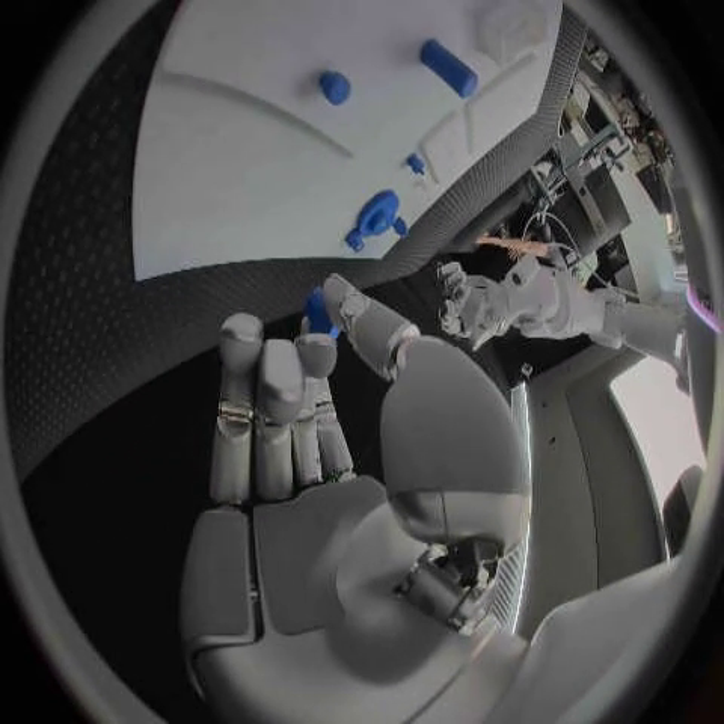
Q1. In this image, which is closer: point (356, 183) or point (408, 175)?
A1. Point (356, 183)

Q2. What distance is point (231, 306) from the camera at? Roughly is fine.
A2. Around 21 cm

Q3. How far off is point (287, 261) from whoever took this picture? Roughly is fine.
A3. Around 22 cm

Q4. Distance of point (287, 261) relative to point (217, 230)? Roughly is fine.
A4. Around 10 cm

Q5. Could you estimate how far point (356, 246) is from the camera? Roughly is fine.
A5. Around 25 cm

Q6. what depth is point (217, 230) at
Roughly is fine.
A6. Around 12 cm

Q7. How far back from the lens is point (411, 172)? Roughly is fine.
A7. Around 20 cm

